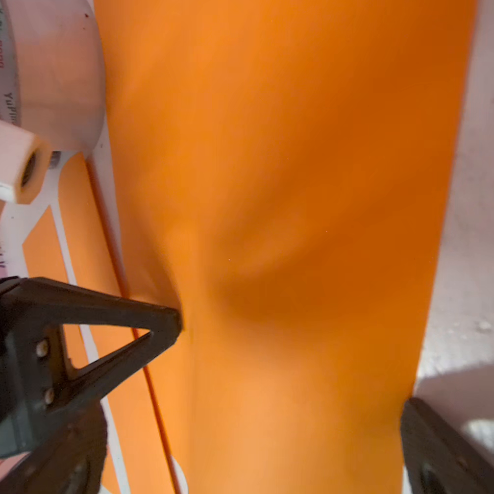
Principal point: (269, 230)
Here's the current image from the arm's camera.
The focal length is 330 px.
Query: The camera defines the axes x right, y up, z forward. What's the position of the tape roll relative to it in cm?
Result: (-11.7, 10.3, 17.4)
